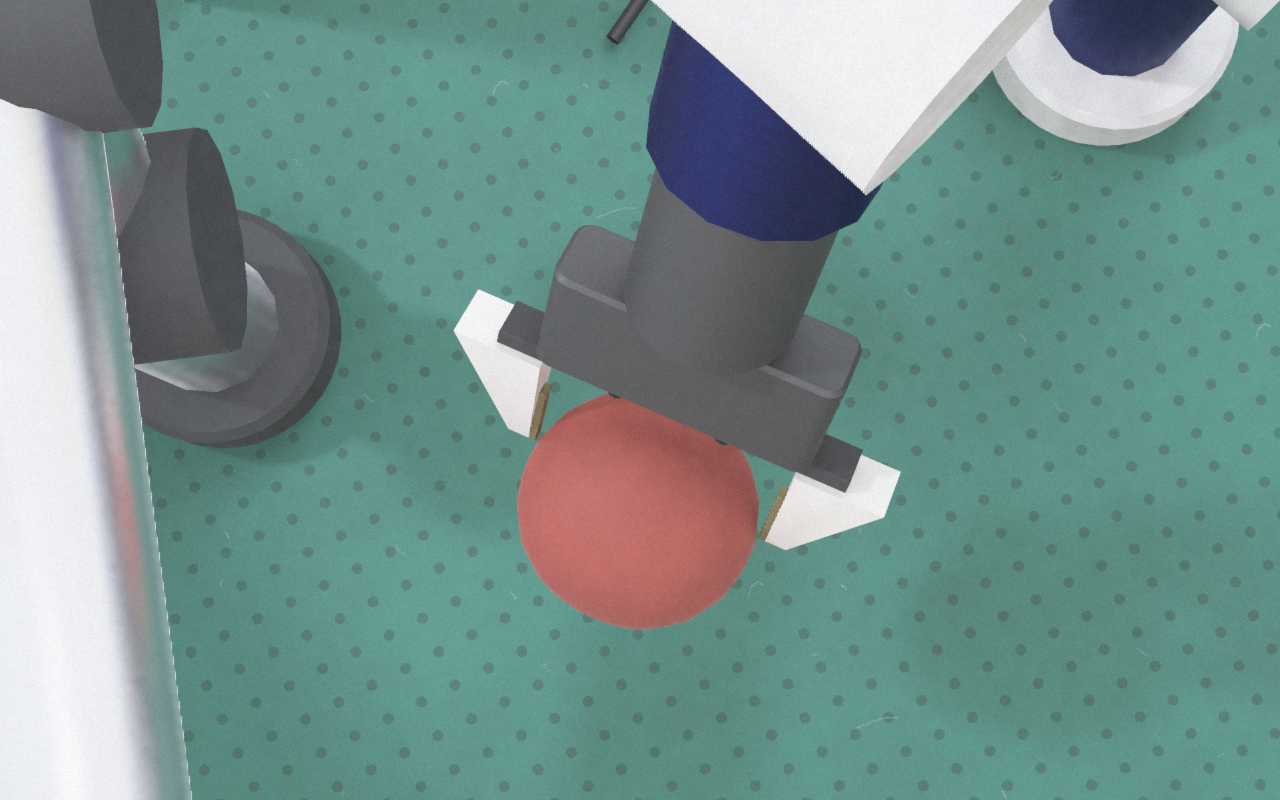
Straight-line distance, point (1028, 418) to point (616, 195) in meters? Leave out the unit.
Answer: 0.202
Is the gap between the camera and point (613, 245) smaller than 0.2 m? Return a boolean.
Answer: false
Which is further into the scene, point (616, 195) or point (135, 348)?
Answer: point (616, 195)
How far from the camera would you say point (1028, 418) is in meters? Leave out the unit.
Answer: 0.757
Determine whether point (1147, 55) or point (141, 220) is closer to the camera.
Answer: point (141, 220)
